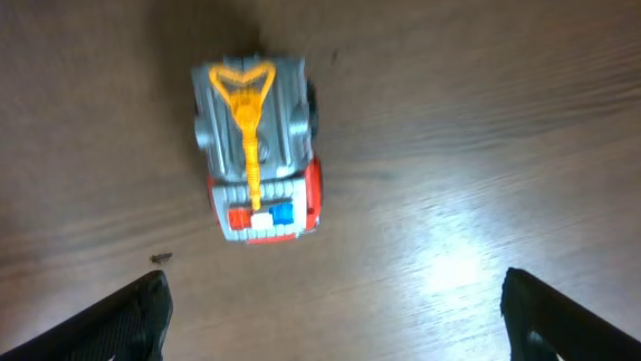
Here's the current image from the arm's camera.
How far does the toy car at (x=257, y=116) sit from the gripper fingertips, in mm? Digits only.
74
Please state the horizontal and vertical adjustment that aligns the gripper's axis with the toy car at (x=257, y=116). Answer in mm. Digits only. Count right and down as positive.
[-27, -27]
